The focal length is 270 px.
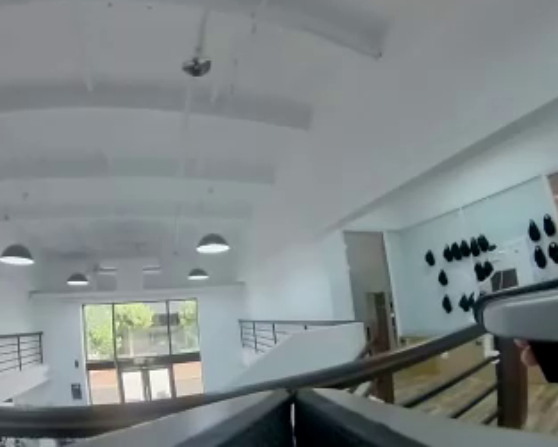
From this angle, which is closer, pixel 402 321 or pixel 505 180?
pixel 505 180

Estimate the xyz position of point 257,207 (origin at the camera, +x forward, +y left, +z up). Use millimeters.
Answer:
(5700, 451, 344)

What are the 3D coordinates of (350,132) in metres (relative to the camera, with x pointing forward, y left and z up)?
(2.980, -0.800, 1.048)

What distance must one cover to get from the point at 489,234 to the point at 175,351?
672.6 cm

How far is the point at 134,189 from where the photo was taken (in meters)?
4.588

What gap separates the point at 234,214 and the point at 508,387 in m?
5.306

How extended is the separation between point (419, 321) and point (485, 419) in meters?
3.190

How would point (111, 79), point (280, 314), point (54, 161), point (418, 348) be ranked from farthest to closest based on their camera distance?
1. point (280, 314)
2. point (54, 161)
3. point (111, 79)
4. point (418, 348)

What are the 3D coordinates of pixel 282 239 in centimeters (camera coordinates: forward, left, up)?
(460.2, -6.0, -27.2)

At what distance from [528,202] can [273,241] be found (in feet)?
13.025

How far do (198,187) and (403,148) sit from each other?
3616 millimetres

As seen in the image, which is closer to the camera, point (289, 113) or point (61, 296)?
point (289, 113)

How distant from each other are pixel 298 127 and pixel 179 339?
214.07 inches

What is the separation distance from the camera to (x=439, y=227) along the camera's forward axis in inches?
148.94

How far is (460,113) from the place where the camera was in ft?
5.866

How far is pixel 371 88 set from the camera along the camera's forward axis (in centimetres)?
261.8

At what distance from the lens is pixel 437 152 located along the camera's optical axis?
201.5 cm

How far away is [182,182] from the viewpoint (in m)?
4.628

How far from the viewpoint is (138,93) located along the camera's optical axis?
112.69 inches

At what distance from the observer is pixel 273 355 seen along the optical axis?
6.719 feet

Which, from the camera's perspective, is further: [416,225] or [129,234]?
[129,234]

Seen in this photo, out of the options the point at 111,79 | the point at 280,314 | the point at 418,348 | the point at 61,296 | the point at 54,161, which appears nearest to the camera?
the point at 418,348

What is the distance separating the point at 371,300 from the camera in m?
2.538
